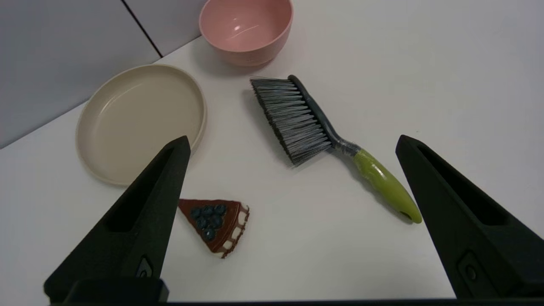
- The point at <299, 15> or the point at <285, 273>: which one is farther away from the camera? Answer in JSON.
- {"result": "point at <299, 15>"}
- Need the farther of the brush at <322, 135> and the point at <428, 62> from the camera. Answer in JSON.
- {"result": "point at <428, 62>"}
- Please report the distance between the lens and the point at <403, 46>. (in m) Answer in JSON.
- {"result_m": 0.461}
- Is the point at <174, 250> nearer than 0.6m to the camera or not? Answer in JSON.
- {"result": true}
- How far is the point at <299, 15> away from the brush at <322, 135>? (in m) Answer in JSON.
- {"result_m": 0.274}
